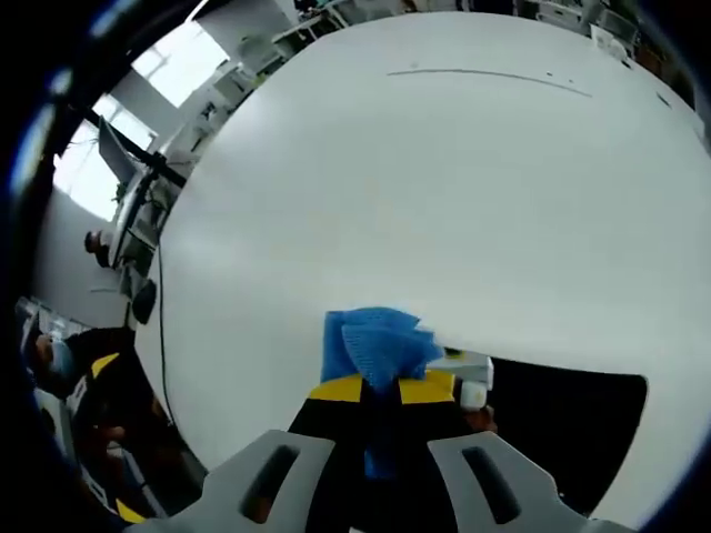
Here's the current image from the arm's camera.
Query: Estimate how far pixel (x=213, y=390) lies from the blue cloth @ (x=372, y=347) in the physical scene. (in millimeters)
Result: 201 millimeters
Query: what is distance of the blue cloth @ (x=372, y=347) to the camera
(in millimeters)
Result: 102 millimeters
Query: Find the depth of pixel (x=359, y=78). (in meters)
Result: 0.273 meters
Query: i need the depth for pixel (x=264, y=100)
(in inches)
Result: 15.4 inches
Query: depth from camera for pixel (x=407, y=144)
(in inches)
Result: 7.4 inches
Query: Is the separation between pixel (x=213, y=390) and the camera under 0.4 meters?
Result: yes
